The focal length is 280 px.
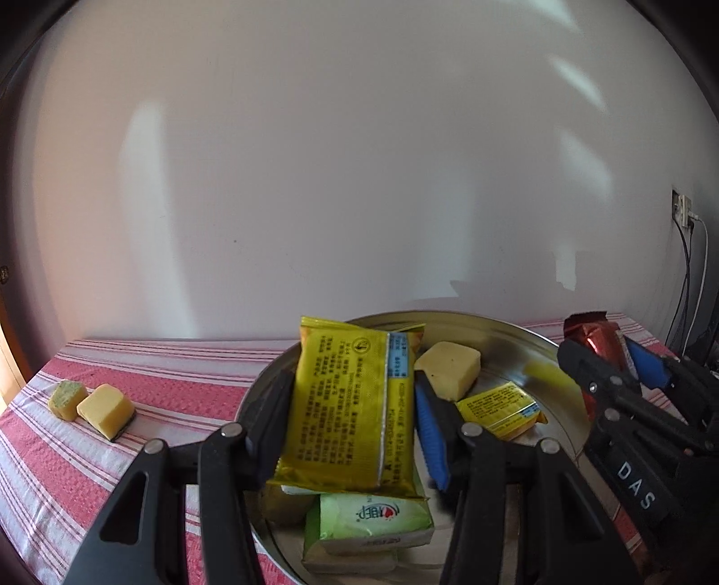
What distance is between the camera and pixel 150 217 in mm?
285

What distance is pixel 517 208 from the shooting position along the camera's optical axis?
0.900ft

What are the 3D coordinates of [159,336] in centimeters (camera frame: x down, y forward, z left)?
(4.6, 36.5, 30.8)

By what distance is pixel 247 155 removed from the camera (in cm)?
25.9

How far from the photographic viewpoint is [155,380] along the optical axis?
26.7 centimetres

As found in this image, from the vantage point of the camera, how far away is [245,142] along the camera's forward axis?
9.91 inches

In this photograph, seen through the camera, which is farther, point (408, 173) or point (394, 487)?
point (408, 173)

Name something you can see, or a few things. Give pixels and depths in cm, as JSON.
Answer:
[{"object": "small yellow packet", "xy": [503, 410], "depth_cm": 18.0}, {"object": "round metal tray", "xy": [508, 333], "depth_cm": 22.7}, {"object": "yellow snack packet", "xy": [351, 405], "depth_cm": 9.4}, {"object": "pale yellow cube", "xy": [450, 369], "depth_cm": 22.4}]

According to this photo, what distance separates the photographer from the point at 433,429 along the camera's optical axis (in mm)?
78

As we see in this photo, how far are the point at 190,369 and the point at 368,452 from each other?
290mm

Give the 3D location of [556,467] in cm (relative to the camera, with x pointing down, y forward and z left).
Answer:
(4.0, 4.6, -5.2)

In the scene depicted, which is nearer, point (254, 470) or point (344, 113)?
point (254, 470)

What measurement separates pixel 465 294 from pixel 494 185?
0.457 ft

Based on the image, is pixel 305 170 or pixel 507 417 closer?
pixel 507 417

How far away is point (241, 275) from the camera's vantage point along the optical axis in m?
0.320

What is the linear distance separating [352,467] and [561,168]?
39.3 cm

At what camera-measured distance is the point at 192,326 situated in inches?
13.91

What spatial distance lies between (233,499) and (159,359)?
35.4cm
